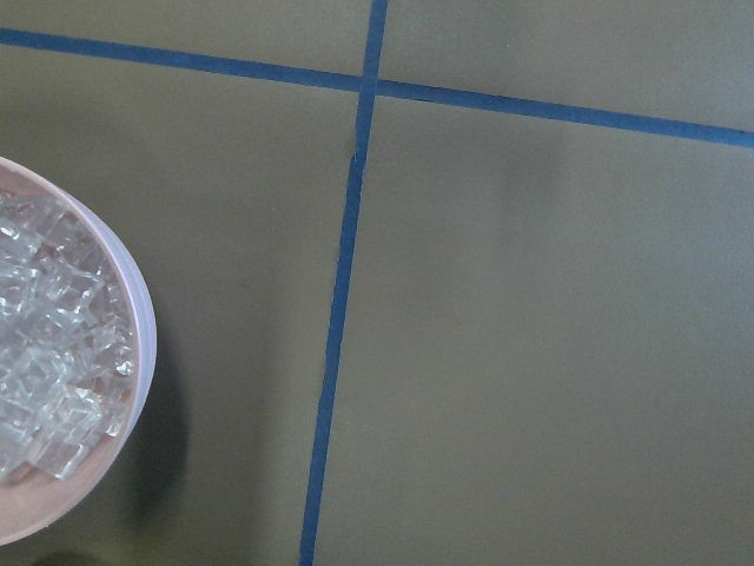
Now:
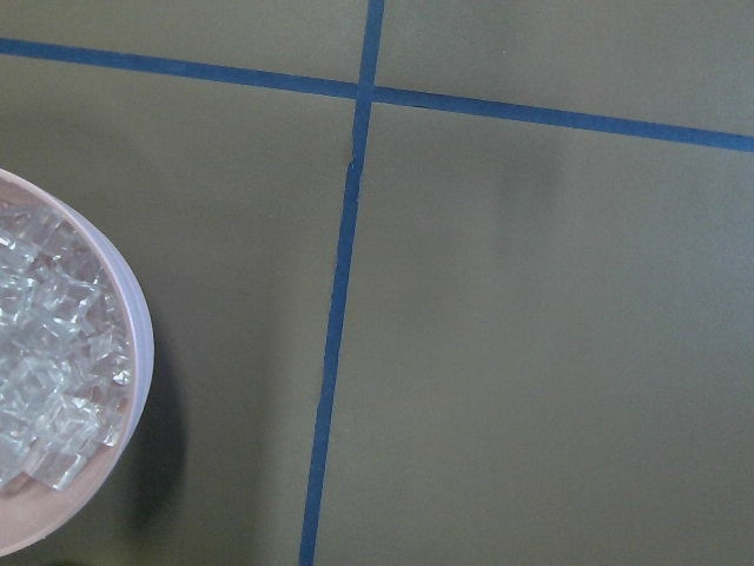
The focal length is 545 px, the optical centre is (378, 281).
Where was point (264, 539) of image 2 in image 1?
[265, 530]
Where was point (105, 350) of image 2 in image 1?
[108, 341]
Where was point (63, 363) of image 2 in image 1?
[66, 354]
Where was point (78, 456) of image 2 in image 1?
[80, 446]
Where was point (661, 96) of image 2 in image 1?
[665, 91]
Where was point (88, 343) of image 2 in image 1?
[91, 334]
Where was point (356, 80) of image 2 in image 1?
[359, 73]
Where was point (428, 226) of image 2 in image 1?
[430, 220]
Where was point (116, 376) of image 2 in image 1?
[118, 367]
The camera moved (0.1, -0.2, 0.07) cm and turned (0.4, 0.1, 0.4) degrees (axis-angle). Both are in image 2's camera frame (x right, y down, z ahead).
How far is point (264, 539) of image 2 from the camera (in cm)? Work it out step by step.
Match in image 1: (265, 530)
Lens distortion: small
Corrected for the turn = (265, 530) rotated by (-0.4, -0.1, -0.4) degrees = (265, 535)
Parallax in y = 535 − 539 = -4 px, too small to triangulate
Estimated depth ≈ 36.7 cm
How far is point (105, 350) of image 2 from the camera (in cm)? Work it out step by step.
Match in image 1: (108, 341)
Lens distortion: small
Corrected for the turn = (108, 341) rotated by (-0.4, -0.1, -0.4) degrees = (107, 347)
Parallax in y = 347 − 350 = -3 px, too small to triangulate
Estimated depth ≈ 30.4 cm
